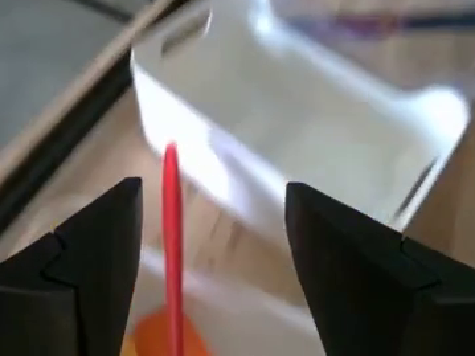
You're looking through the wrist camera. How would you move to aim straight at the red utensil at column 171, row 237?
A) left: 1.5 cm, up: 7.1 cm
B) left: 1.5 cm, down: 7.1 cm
B) left: 1.5 cm, down: 7.1 cm
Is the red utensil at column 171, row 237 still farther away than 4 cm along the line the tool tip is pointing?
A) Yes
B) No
A) Yes
